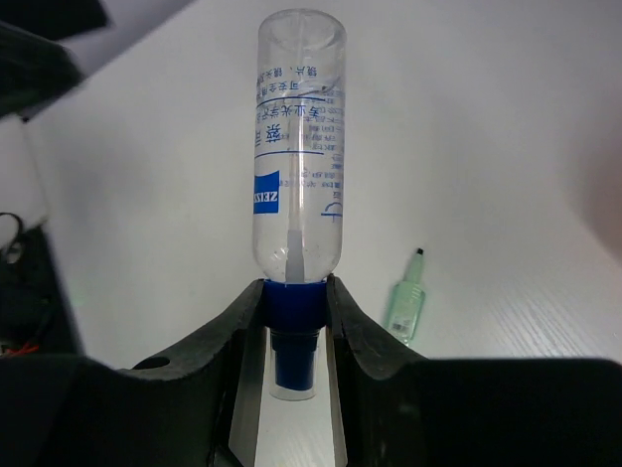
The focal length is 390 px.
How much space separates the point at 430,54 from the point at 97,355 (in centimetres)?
44.5

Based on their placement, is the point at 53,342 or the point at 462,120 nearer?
the point at 462,120

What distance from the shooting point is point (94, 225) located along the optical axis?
0.436m

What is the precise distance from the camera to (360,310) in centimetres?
10.7

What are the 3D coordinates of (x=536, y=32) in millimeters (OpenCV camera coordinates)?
(204, -183, 354)

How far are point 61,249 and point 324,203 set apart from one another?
424 mm

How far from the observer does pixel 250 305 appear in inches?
4.39

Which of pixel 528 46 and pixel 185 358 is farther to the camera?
pixel 528 46

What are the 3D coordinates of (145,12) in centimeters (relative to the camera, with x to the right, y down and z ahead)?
(-20.9, -27.9, 49.2)

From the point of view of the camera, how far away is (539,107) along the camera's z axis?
1.103 ft

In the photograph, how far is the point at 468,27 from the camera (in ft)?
1.223

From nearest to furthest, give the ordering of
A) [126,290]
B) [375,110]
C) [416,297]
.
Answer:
1. [416,297]
2. [375,110]
3. [126,290]

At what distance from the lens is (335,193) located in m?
0.134

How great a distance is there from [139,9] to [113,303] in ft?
1.185

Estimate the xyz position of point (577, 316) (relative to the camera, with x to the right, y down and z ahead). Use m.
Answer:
(0.199, 0.062, 0.290)

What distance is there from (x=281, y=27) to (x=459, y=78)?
284mm

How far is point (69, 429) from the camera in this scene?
0.032m

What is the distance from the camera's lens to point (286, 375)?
5.26 inches

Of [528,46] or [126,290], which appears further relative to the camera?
[126,290]

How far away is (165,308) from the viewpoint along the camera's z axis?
0.386m

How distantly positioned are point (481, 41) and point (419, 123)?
0.099 metres

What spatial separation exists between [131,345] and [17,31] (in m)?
0.297

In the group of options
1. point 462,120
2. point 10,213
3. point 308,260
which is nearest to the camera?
point 308,260
